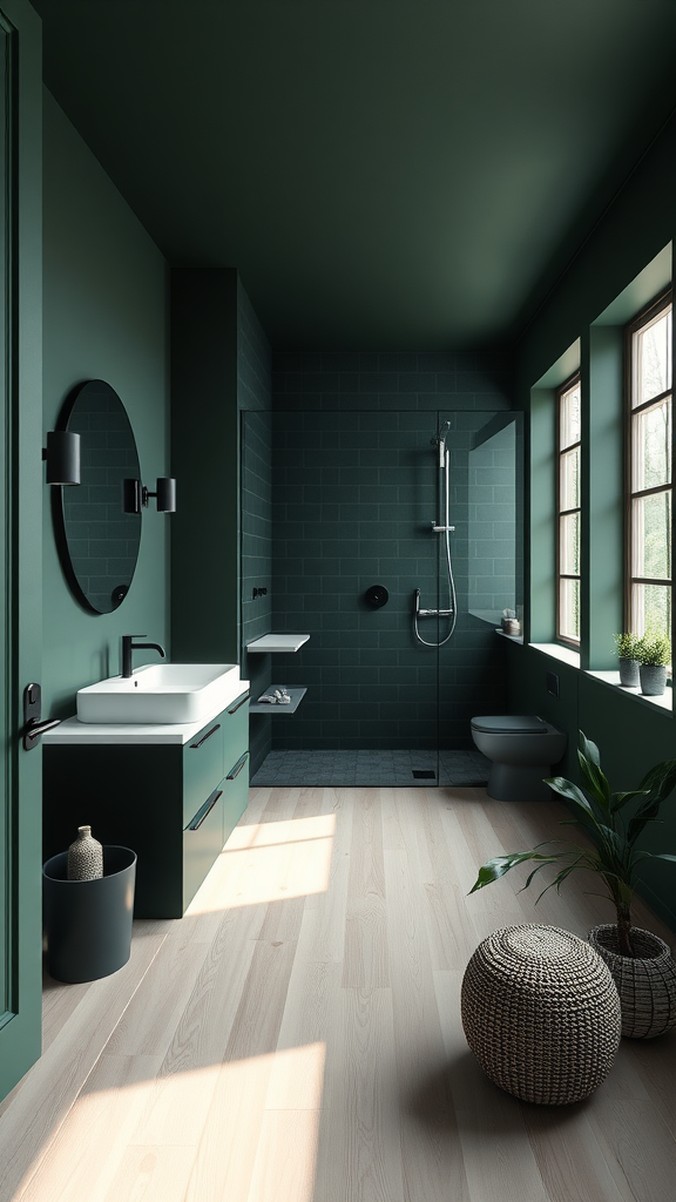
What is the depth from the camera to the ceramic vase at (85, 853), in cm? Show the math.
Opposite edges: (85, 825), (85, 881)
Physical size across the line of sight ≈ 17.3 cm
Size in pixels = 881 − 825 = 56 px
Focal length ≈ 810 px
Distance = focal length × physical size / size in pixels = 810 × 17.3 / 56 = 250.2 cm
